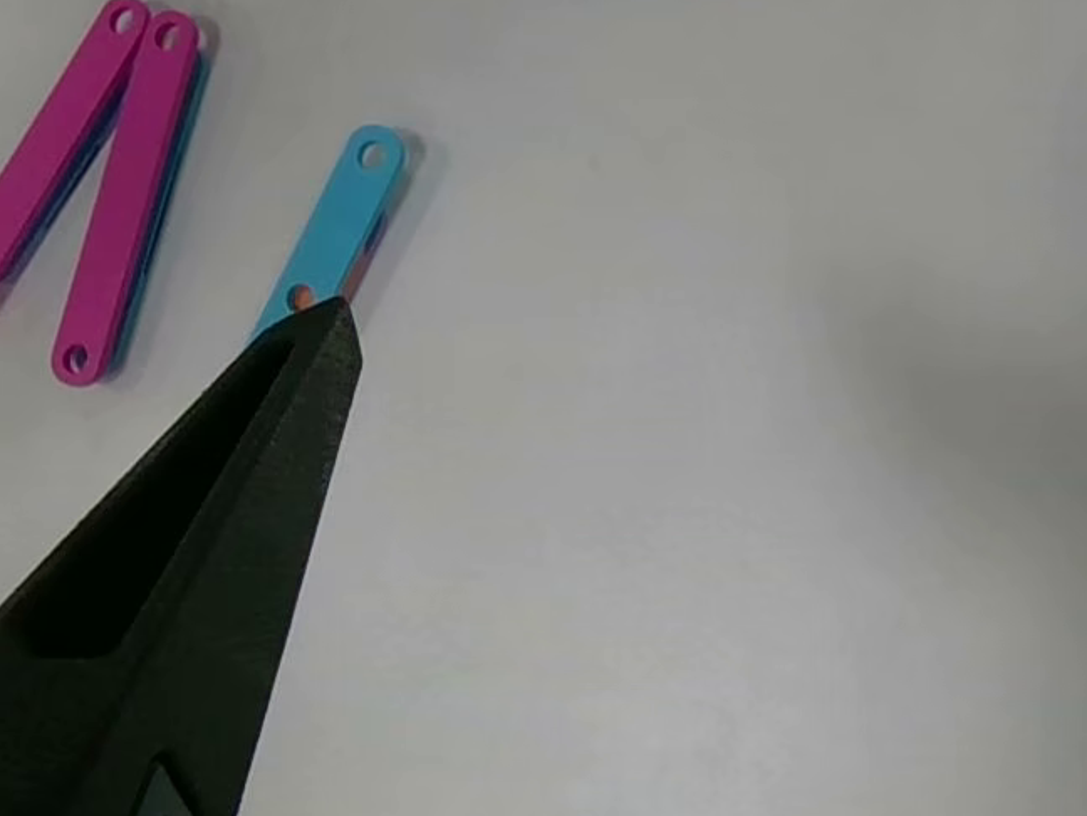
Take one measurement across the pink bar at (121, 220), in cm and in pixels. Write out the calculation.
Physical span ~ 12.9 cm
Edge pixels: (76, 384), (179, 14)
Apparent span = sqrt((179 - 76)**2 + (384 - 14)**2) = 384 px
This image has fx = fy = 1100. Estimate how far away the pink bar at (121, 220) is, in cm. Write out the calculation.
Distance = focal length * physical span / apparent span = 1100 * 12.9 / 384 = 37.0 cm
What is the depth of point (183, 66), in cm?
36.1
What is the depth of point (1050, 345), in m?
0.301
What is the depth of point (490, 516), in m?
0.328
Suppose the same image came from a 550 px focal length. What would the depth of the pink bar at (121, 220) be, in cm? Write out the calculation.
Distance = focal length * physical span / apparent span = 550 * 12.9 / 384 = 18.5 cm
